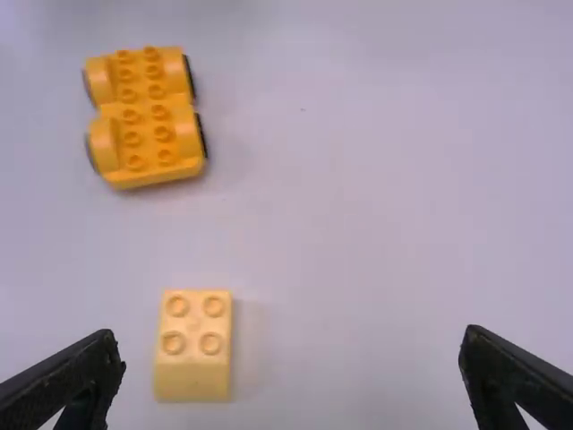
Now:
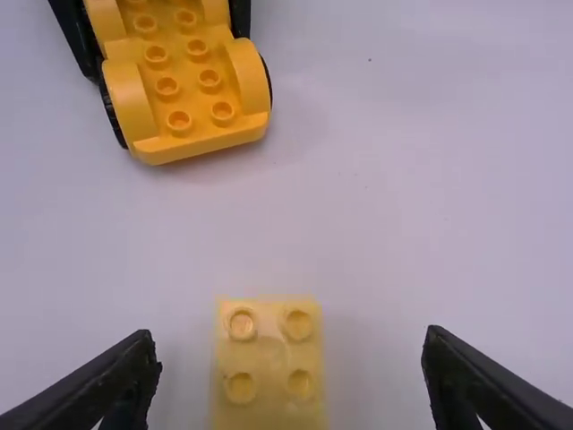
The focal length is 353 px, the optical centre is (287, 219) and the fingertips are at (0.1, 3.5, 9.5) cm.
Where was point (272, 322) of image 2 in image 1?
[197, 304]
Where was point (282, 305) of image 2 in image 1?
[204, 293]
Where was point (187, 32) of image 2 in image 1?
[157, 98]
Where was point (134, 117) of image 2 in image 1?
[104, 157]
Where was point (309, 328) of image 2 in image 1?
[219, 308]
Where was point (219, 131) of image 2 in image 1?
[163, 169]
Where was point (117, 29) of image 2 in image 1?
[108, 96]
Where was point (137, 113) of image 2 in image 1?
[106, 154]
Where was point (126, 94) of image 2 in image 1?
[100, 142]
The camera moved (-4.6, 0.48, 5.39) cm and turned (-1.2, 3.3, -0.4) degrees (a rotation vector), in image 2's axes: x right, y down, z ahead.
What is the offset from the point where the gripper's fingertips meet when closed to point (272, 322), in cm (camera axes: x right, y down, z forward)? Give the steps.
Same point in image 1: (197, 304)
Lens distortion: small
Without the rotation = (197, 304) rotated by (1.2, -3.3, 0.4) degrees = (175, 297)
Shift in x = 175 - 272 = -97 px
Pixels from centre = 175 - 287 = -112 px
Depth = (focal length · move right - pixels from centre · move ahead) / shift = (353 · (-4.6) - (-112) · 5.39) / (-97) = (-1623.8 - (-603.68)) / (-97) = -1020.12 / (-97) = 10.5 cm
Right of the camera = (x - centre x) · depth / focal length = (272 - 287) · 10.5 / 353 = -0.4 cm
Down from the camera = (y - centre y) · depth / focal length = (322 - 219) · 10.5 / 353 = 3.1 cm
From the fingertips = (right, down, depth) - fingertips = (-0.4, 3.1, 10.5) - (0.1, 3.5, 9.5) = (-0.5, -0.4, 1.0) cm
Between the fingers? maybe
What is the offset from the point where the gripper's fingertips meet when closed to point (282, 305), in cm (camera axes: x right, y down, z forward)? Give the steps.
Same point in image 1: (204, 293)
Lens distortion: small
Without the rotation = (204, 293) rotated by (1.2, -3.3, 0.4) degrees = (182, 286)
Shift in x = 182 - 282 = -100 px
Pixels from centre = 182 - 287 = -105 px
Depth = (focal length · move right - pixels from centre · move ahead) / shift = (353 · (-4.6) - (-105) · 5.39) / (-100) = (-1623.8 - (-565.95)) / (-100) = -1057.85 / (-100) = 10.6 cm
Right of the camera = (x - centre x) · depth / focal length = (282 - 287) · 10.6 / 353 = -0.2 cm
Down from the camera = (y - centre y) · depth / focal length = (305 - 219) · 10.6 / 353 = 2.6 cm
From the fingertips = (right, down, depth) - fingertips = (-0.2, 2.6, 10.6) - (0.1, 3.5, 9.5) = (-0.3, -0.9, 1.1) cm
Between the fingers? maybe
